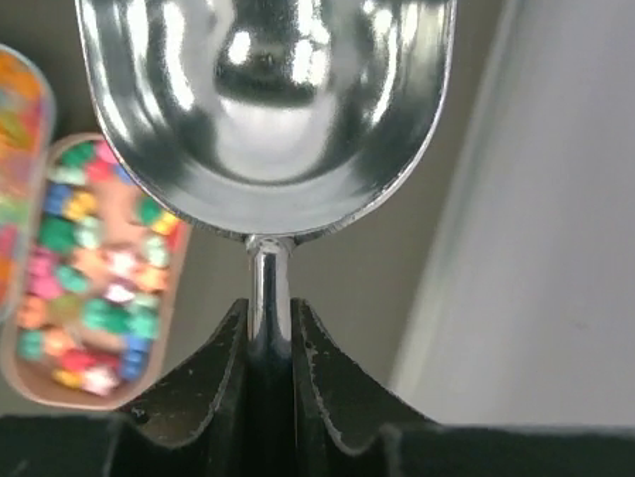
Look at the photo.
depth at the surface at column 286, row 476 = 102 millimeters
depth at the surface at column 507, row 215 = 506 millimeters
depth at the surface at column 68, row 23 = 373 millimeters
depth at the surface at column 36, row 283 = 378 millimeters
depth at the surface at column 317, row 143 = 124 millimeters
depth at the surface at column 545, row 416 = 424 millimeters
